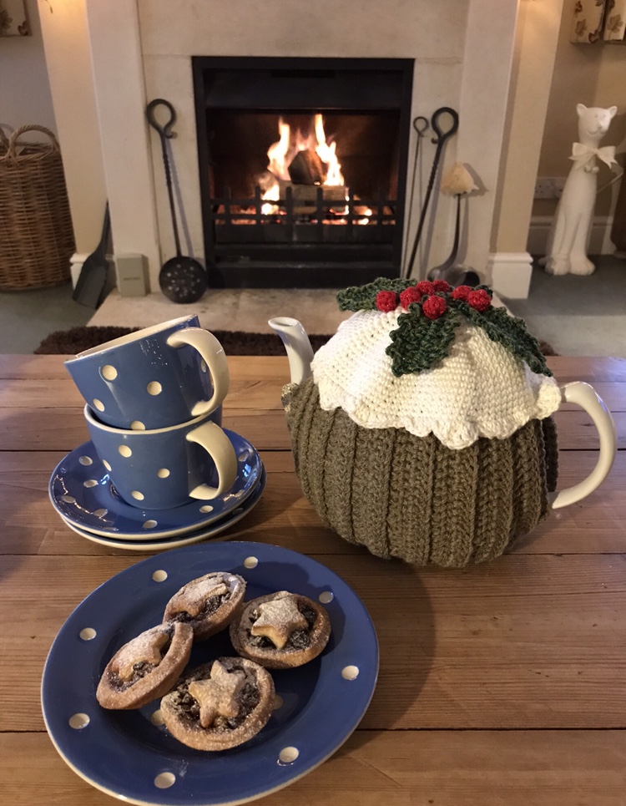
The blue plate at (133,522) from the surface at (456,174), distance? Measure in centimetres. Digits only.
Answer:
143.9
Distance of the blue polka dot mug at (153,377) from the lens? Measure in centimetres. Digits only.
Answer:
75.5
Is it the case that the teapot lies farther from the camera than the blue plate at (133,522)?
Answer:
No
Estimate, in the real 3D scene, the distance from the blue polka dot mug at (153,377) to the teapot at (431,423). Measure in centimetres. Digits only.
Answer:
21.6
How far off is the mince pie at (219,704) from whoever took this picture? Measure in centimetres. Digits only.
Answer:
61.1
